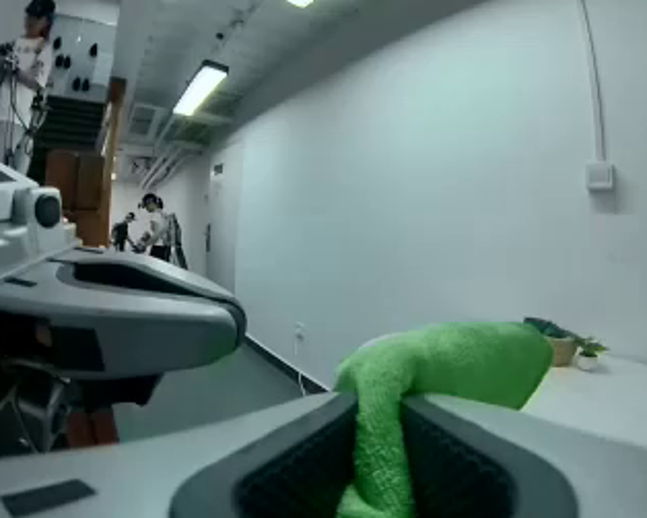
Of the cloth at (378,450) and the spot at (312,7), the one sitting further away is the spot at (312,7).
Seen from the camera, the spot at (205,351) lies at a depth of 0.12 meters.
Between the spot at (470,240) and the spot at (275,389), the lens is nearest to the spot at (470,240).
